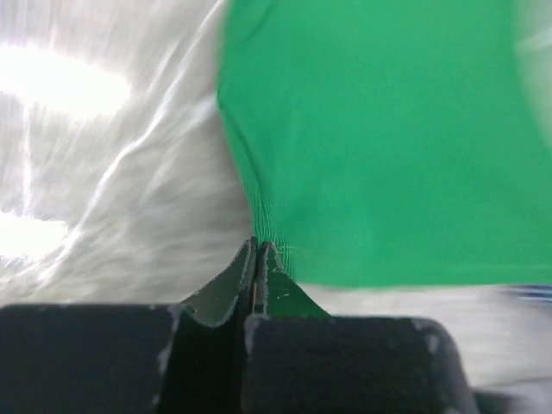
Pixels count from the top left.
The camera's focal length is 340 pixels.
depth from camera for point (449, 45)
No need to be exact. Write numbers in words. thirty centimetres
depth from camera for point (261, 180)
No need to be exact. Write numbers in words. twenty-seven centimetres
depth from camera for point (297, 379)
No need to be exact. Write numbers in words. three centimetres
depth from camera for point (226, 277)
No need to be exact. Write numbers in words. ten centimetres
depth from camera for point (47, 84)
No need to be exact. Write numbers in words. twenty-two centimetres
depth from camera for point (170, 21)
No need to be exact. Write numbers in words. twenty-four centimetres
